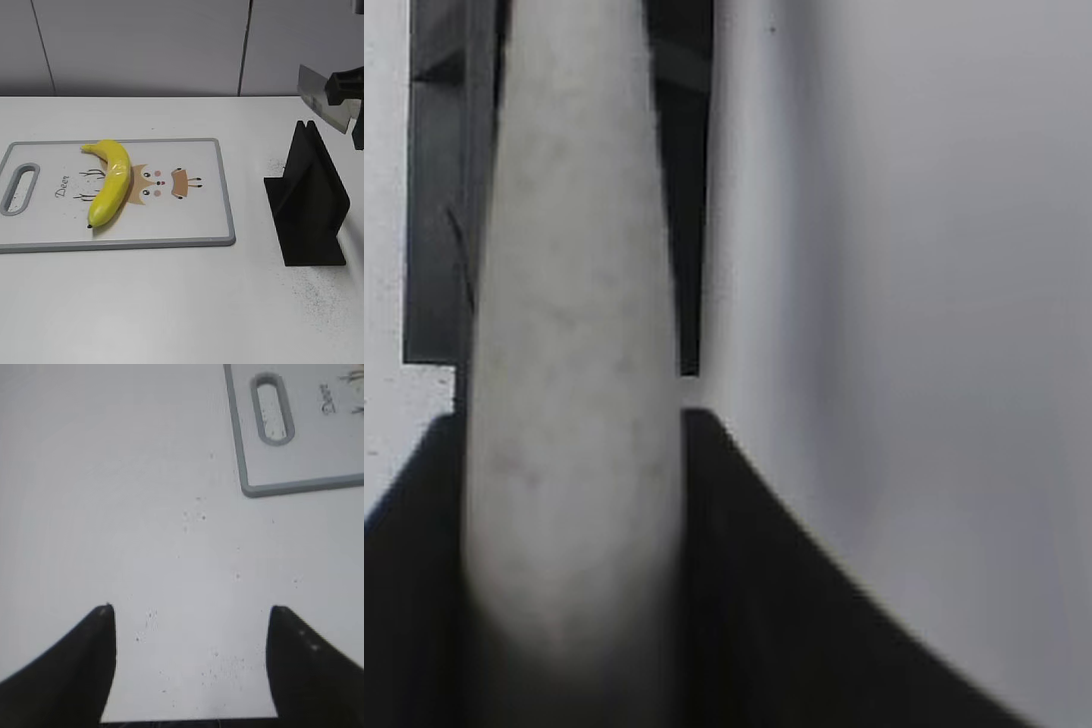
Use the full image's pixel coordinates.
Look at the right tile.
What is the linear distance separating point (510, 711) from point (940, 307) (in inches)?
9.85

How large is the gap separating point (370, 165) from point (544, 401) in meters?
0.23

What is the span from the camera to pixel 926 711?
73 millimetres

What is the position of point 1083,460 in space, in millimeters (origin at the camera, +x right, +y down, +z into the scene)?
(95, 25, 336)

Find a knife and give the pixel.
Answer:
(573, 207)

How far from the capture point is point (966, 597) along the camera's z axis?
34.0 centimetres

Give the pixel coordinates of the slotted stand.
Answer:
(446, 87)

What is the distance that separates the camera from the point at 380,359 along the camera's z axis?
1.023 feet

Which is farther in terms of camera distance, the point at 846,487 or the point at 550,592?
the point at 846,487

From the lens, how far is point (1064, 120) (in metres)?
0.32

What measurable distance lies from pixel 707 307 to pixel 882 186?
5.6cm

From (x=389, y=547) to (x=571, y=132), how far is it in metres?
0.04

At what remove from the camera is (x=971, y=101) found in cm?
31.4

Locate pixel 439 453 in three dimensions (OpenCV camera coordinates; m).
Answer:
(-0.026, 0.008, 0.104)

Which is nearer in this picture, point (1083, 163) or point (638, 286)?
point (638, 286)

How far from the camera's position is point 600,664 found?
0.09 meters

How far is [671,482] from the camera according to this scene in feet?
0.32

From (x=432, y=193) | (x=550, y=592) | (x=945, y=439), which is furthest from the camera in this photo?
(x=945, y=439)

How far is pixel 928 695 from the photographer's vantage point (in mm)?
75
